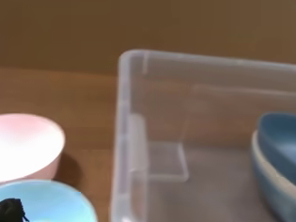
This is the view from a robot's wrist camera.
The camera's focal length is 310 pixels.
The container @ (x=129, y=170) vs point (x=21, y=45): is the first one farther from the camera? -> No
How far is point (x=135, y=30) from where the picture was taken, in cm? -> 58.2
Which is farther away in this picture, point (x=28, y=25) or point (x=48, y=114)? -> point (x=28, y=25)
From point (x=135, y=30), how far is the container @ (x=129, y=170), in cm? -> 43.7
